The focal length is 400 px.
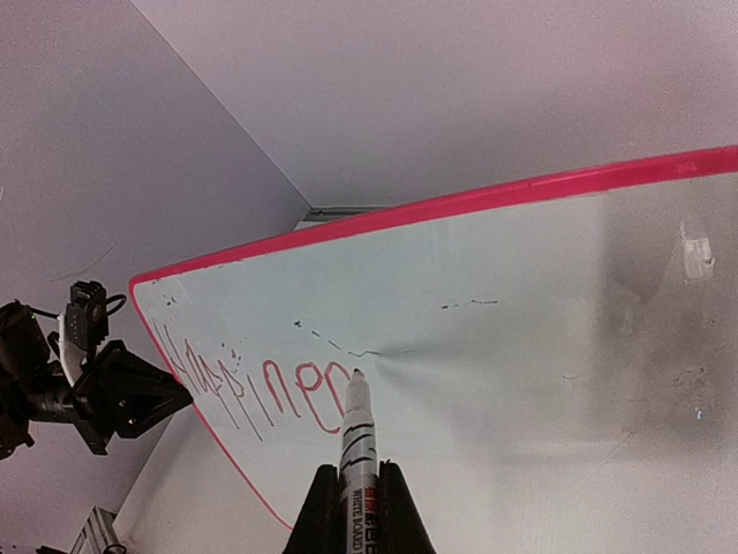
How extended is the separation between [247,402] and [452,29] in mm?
381

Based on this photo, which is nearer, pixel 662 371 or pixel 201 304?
pixel 662 371

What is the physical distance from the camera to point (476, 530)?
0.590ft

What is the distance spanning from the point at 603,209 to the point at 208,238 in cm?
67.3

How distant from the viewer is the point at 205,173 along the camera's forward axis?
25.63 inches

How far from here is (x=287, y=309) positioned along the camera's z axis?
0.563 ft

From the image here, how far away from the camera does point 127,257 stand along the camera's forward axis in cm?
57.1

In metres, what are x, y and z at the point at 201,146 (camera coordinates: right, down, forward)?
(-0.281, -0.231, 0.636)

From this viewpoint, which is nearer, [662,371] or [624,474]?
[662,371]

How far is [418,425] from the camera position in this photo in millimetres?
163

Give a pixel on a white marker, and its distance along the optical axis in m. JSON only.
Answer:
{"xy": [358, 433], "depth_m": 0.106}

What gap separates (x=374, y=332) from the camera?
15.0cm

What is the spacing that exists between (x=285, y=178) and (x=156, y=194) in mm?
264

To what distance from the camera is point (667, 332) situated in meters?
0.09

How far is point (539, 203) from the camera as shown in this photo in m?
0.10

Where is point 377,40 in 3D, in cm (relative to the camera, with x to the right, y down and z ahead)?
(1.9, -26.7, 39.6)

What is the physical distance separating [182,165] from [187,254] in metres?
0.15

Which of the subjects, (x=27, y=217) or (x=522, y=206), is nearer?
(x=522, y=206)
